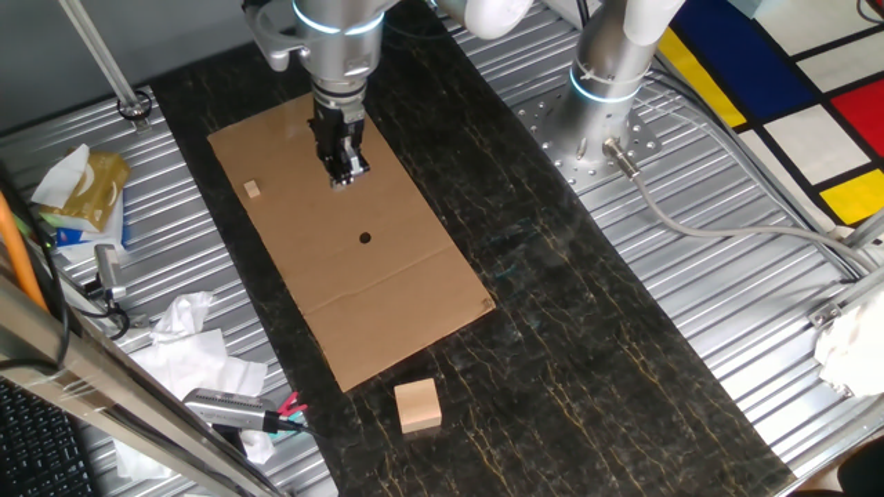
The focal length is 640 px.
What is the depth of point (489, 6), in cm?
64.2
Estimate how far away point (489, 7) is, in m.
0.643
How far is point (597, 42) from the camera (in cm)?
99.3
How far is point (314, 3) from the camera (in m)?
0.660
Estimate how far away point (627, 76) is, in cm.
102.6
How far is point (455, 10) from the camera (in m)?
0.670
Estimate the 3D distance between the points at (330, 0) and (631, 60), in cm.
53.6
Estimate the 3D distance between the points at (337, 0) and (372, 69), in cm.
11.6
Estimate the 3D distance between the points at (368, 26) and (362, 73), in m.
0.063
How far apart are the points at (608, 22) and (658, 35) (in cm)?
8.1
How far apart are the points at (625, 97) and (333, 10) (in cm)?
59.0
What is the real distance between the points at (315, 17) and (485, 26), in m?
0.180
